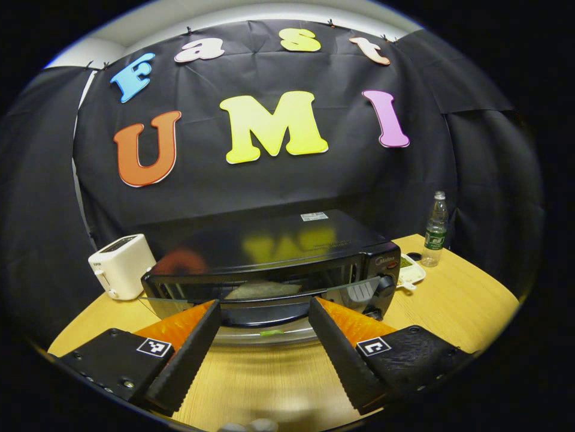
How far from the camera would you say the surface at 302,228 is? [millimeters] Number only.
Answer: 314
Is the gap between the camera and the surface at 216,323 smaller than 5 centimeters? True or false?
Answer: False
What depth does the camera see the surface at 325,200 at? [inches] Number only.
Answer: 24.6
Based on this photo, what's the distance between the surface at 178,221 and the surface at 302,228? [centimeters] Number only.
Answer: 45.9
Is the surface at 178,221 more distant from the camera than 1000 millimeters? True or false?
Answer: False
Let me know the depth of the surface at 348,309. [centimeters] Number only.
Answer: 11.8
